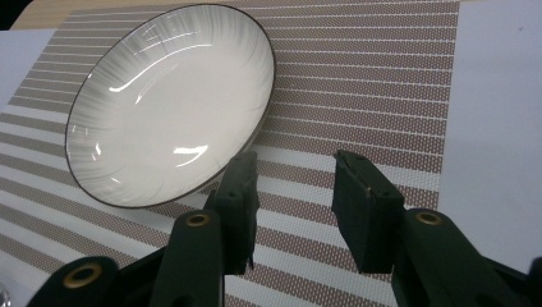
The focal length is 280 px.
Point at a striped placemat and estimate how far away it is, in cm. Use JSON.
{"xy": [363, 51], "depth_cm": 21.4}
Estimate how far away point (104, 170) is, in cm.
22.1
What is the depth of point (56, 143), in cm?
27.5
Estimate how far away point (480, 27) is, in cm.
19.5
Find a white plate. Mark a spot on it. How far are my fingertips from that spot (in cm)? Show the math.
Where the fingertips would meet: at (292, 170), depth ≈ 11.2 cm
White plate: at (170, 105), depth ≈ 24.5 cm
Forward = object depth - fingertip depth = 24.5 - 11.2 = 13.3 cm
Right of the fingertips ≈ -9.7 cm
Down from the fingertips ≈ -5.0 cm
Straight-line distance = √(forward² + right² + down²) = √(13.3² + (-9.7)² + (-5.0)²) = 17.2 cm
